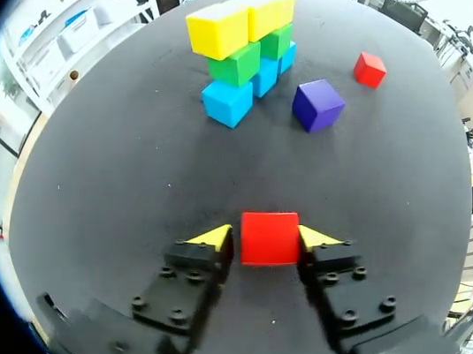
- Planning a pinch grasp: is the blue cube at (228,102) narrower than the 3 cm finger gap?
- Nope.
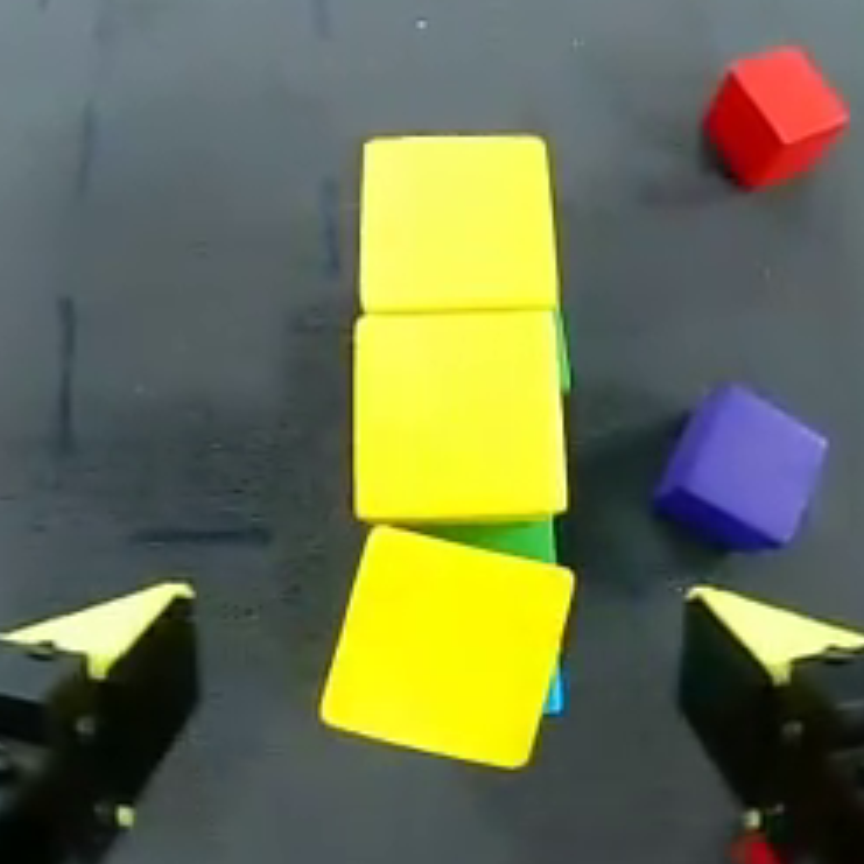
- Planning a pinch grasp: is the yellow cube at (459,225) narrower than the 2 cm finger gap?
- Nope.
